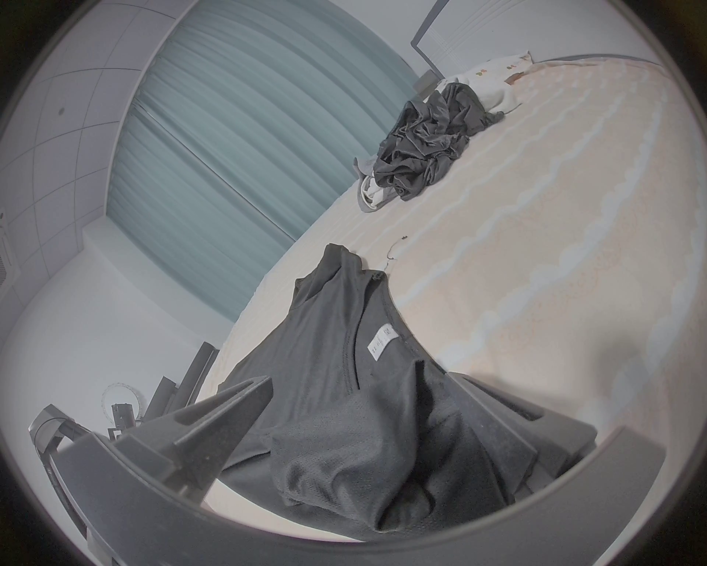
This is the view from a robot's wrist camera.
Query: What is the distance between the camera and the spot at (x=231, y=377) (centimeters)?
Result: 43.8
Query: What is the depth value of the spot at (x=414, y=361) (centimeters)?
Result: 12.5
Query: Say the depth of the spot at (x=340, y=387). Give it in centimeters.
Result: 16.4
